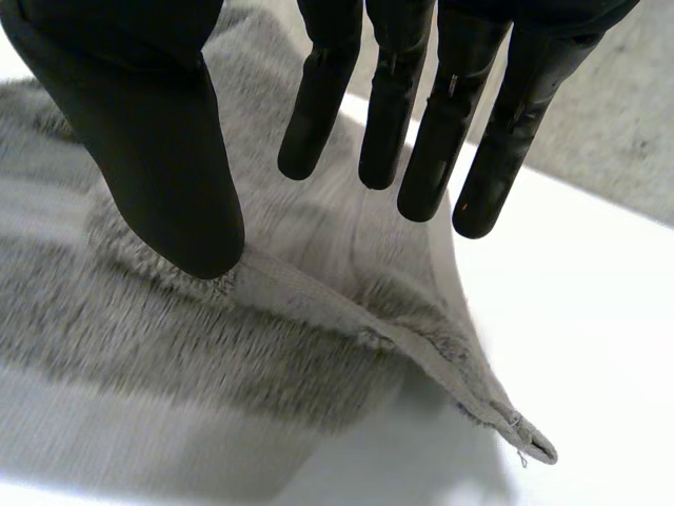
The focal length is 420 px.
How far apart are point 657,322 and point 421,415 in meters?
0.26

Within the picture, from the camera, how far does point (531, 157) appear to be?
58.3 cm

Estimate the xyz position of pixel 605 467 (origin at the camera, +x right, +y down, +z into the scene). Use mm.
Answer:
(193, 154, 291)

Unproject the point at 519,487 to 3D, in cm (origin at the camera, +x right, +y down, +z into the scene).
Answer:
(12.4, 15.8, 27.3)

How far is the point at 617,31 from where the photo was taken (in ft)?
1.61

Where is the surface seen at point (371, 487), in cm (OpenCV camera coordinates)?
(2.4, 14.8, 25.7)

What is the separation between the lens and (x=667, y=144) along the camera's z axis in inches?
19.38

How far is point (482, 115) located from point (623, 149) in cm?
18.5

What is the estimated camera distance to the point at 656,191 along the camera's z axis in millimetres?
510

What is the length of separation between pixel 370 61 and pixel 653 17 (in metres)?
0.38

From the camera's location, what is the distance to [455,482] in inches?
10.56

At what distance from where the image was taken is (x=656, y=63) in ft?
1.57

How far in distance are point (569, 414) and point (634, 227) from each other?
0.30 meters

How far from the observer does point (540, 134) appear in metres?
0.57

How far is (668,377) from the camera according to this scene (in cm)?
34.5

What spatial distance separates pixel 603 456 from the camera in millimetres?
297

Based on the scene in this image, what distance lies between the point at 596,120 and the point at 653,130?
0.06m

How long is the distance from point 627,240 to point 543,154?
0.541ft
